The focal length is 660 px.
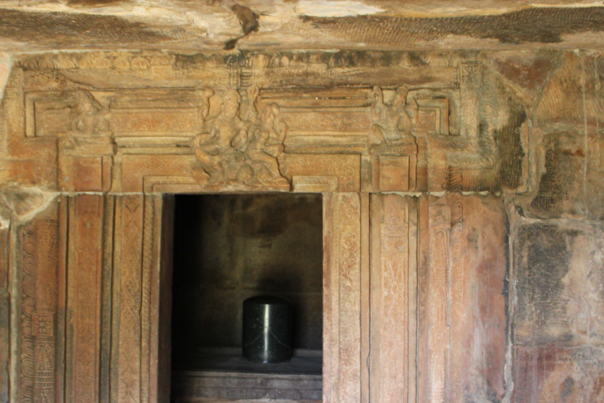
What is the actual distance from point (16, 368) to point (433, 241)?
2.12 metres

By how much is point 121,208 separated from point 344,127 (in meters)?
1.15

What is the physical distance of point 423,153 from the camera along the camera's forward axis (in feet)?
10.5

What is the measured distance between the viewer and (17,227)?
325cm

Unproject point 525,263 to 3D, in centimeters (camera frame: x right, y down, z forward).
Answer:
(105, 29, 311)

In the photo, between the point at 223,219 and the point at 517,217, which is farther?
the point at 223,219

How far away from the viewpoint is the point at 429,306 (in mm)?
3121

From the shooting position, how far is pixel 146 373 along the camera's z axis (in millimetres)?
3159

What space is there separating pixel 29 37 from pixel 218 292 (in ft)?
11.7

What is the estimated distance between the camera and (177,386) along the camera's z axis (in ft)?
15.3

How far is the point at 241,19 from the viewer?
9.07 ft

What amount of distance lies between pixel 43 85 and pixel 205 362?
2631 mm

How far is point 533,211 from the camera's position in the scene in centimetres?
313

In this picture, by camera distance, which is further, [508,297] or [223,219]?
[223,219]

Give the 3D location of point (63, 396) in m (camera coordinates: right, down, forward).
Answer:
(-1.17, 0.95, 3.16)

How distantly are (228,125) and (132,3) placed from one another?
79 cm

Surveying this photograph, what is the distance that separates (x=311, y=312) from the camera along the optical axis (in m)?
6.06

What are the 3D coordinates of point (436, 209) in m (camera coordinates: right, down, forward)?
(0.64, 0.04, 3.15)

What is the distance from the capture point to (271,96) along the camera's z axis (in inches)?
128

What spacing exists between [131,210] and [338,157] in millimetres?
1035
